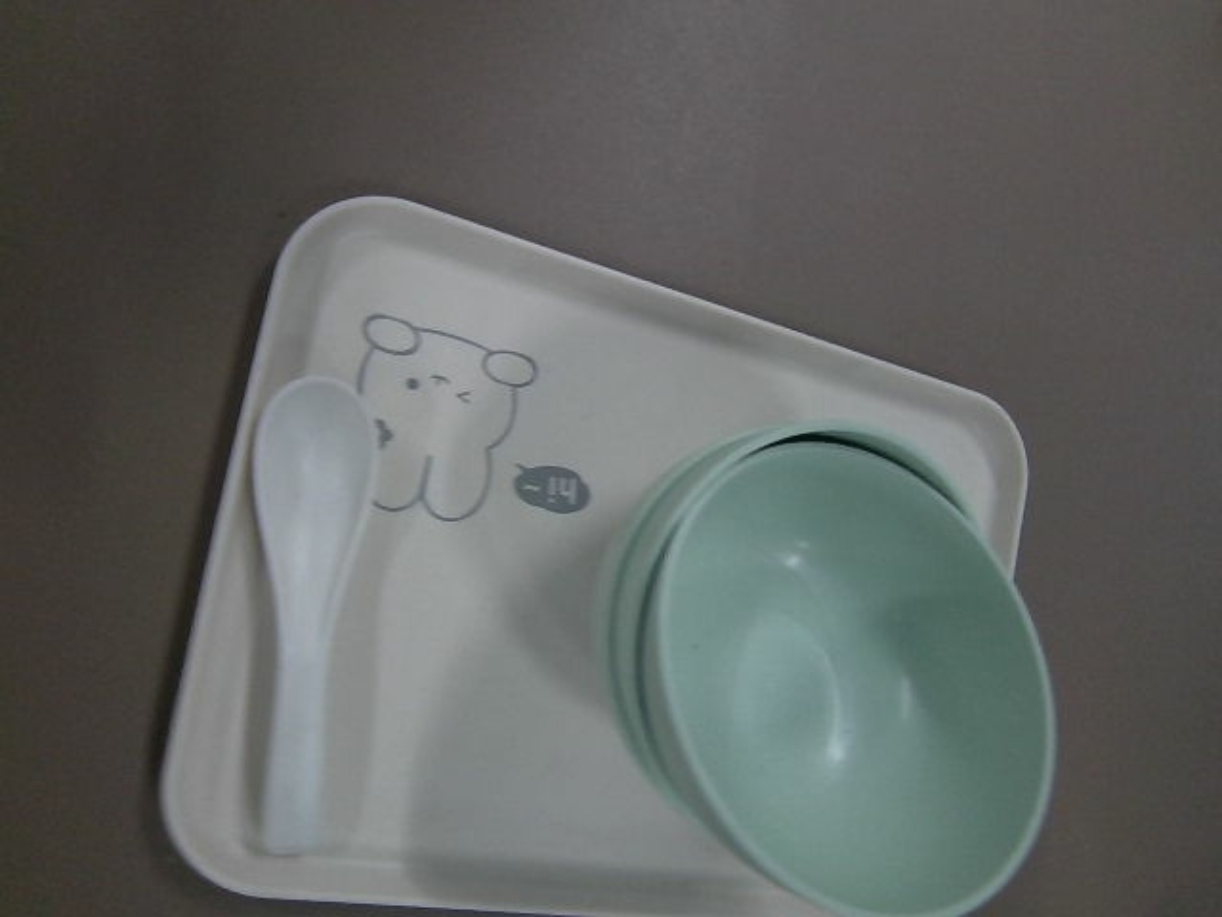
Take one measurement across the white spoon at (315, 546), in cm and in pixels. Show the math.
Actual size ≈ 14.9 cm
Opposite edges: (315, 377), (315, 847)
Size in pixels = 847 - 377 = 470 px
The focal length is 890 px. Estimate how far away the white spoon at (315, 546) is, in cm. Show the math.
Depth = focal length × actual size / size in pixels = 890 × 14.9 / 470 = 28.2 cm
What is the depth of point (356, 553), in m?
0.293
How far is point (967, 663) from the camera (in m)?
0.306
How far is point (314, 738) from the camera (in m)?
0.274
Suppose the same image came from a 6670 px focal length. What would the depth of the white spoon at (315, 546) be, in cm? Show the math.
Depth = focal length × actual size / size in pixels = 6670 × 14.9 / 470 = 211.5 cm
